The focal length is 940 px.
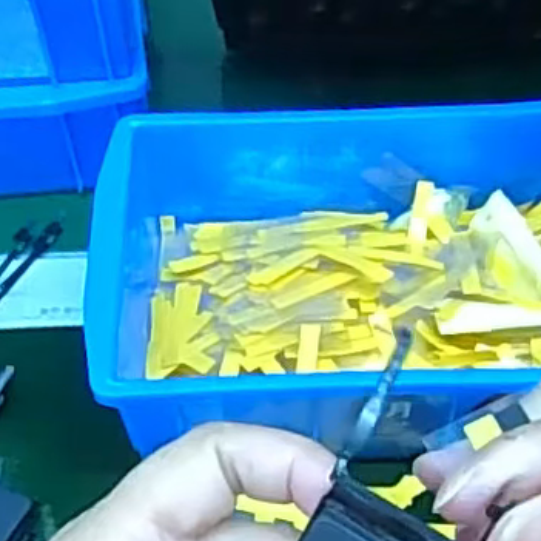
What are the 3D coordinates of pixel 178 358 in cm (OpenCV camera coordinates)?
(-3.6, 3.4, 36.2)

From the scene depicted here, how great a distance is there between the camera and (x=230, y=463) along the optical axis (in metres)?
0.199

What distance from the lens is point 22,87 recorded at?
40.4cm

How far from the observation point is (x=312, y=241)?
0.388 m

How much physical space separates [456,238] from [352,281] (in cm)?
5.2

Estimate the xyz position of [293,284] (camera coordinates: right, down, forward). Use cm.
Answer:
(0.9, 0.6, 37.5)

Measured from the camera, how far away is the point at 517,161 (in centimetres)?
39.7

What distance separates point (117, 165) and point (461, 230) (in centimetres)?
14.6

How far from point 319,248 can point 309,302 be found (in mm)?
27

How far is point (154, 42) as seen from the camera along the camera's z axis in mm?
594

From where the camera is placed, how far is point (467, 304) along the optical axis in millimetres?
364

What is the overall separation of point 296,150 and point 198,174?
0.146 ft

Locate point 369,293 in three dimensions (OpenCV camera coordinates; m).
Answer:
(0.040, 0.010, 0.380)

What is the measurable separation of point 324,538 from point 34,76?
10.61 inches

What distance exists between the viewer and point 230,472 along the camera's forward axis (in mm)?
199

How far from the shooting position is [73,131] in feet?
1.397

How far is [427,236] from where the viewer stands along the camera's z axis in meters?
0.402
